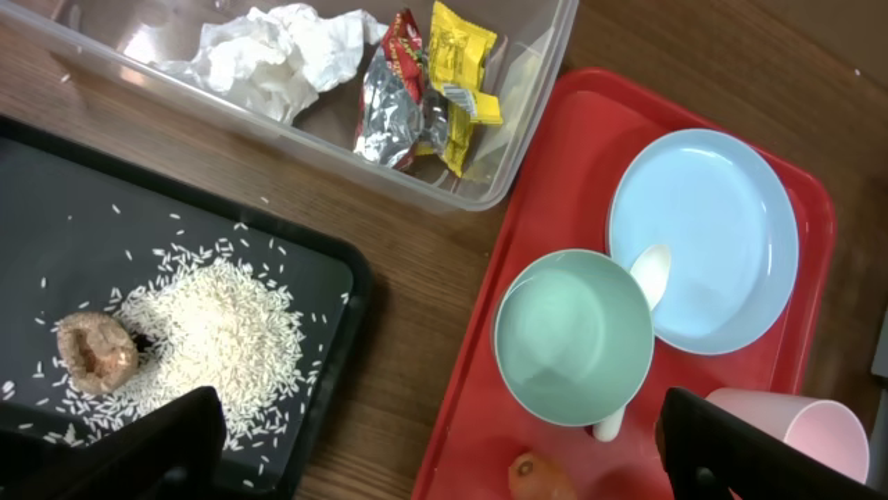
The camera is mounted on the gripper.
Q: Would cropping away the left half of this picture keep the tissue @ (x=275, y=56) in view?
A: no
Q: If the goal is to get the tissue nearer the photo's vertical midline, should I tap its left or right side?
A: left
